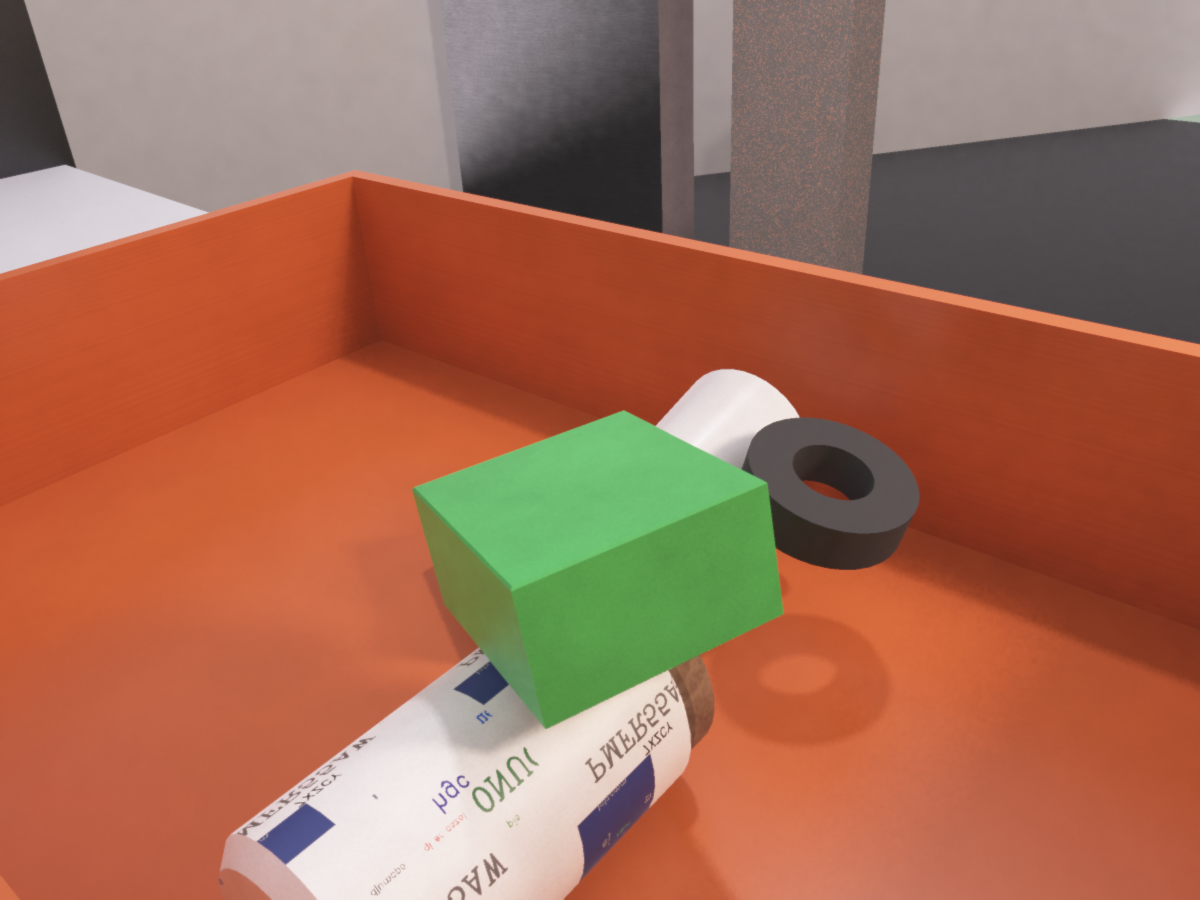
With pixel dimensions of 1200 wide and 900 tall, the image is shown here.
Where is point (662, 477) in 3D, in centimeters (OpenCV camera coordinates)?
(1.9, 0.8, 29.8)

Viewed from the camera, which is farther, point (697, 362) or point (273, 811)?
point (697, 362)

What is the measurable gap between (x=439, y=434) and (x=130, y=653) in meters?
0.21

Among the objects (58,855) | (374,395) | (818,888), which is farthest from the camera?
(374,395)

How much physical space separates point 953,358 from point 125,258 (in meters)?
0.44

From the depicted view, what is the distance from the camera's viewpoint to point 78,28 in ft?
9.82

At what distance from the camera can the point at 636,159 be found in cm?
270.1

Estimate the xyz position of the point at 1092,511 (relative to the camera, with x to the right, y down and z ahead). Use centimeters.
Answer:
(20.7, 2.6, 42.1)

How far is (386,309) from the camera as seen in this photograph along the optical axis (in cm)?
69.5

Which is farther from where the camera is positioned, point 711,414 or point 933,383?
point 933,383

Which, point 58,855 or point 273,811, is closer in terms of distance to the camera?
point 273,811

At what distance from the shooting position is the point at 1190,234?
2894 mm

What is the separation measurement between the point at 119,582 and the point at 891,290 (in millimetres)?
384

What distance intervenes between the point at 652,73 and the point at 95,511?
2281mm

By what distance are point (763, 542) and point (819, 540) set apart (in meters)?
0.08

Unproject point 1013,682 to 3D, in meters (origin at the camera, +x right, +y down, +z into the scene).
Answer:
(0.162, 0.091, 0.392)

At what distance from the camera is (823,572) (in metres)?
0.46

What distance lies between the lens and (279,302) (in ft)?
2.11

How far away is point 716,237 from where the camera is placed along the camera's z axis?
3.08 metres

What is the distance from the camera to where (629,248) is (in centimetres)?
52.7

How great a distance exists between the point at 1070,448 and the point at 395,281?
0.44 meters

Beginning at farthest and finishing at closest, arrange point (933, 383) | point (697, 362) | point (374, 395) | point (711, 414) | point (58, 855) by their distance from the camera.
1. point (374, 395)
2. point (697, 362)
3. point (933, 383)
4. point (711, 414)
5. point (58, 855)

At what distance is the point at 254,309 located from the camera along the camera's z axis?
0.63 m
